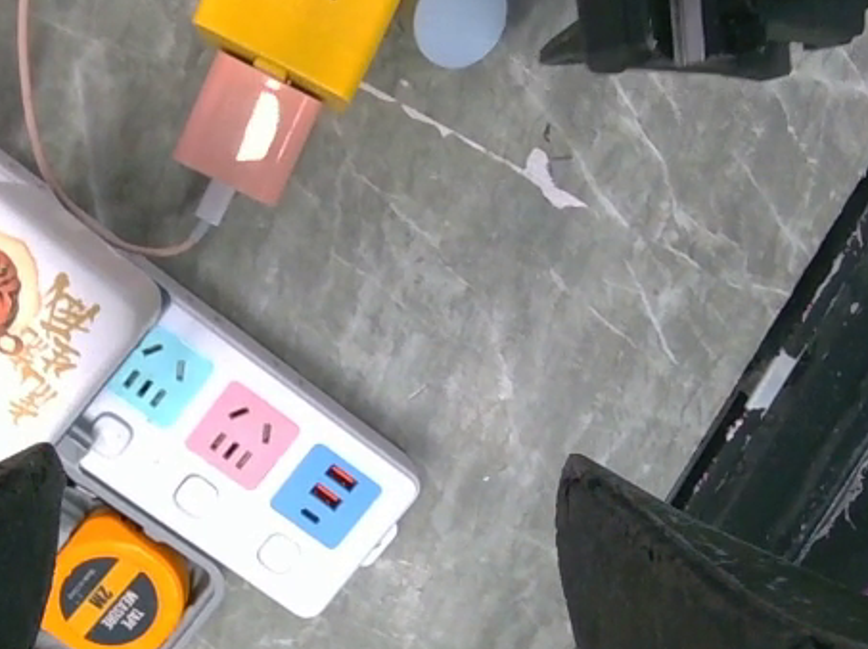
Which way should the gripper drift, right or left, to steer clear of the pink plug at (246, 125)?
right
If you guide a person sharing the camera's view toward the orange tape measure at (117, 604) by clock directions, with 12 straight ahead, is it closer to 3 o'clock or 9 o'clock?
9 o'clock
